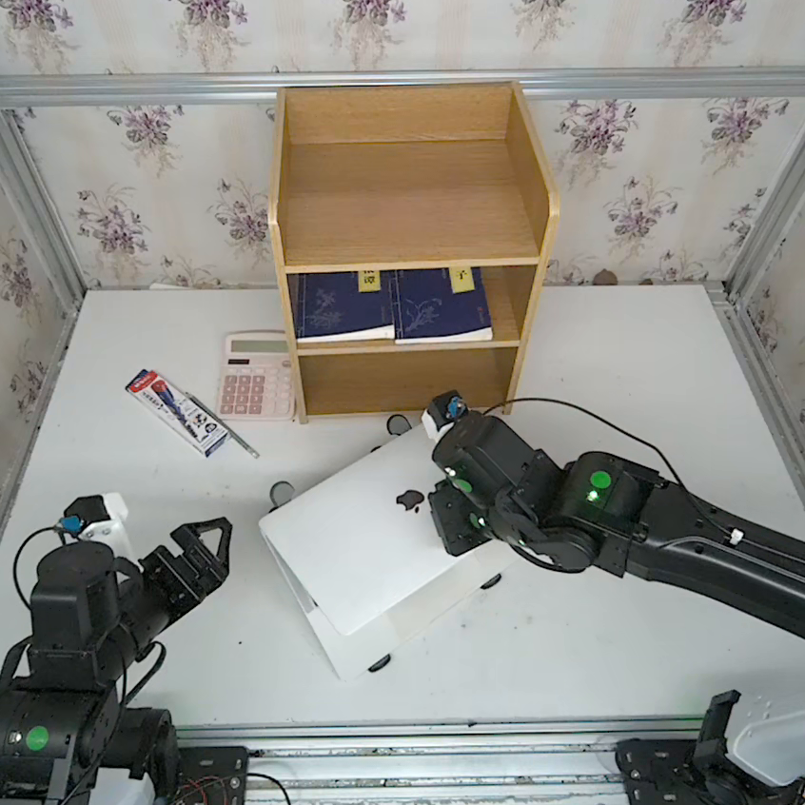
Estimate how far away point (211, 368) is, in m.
1.112
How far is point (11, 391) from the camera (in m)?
1.073
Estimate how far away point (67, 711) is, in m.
0.497
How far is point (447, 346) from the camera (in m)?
0.923
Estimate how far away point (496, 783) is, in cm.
75.9
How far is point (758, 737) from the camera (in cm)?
61.5
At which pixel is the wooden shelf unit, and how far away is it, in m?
(455, 180), 0.915 m
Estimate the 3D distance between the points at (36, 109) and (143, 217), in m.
0.222
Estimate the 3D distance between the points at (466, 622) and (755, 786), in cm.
33.4
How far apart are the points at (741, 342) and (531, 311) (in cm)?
52.0
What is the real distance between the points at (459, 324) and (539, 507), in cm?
41.0
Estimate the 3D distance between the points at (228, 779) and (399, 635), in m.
0.237
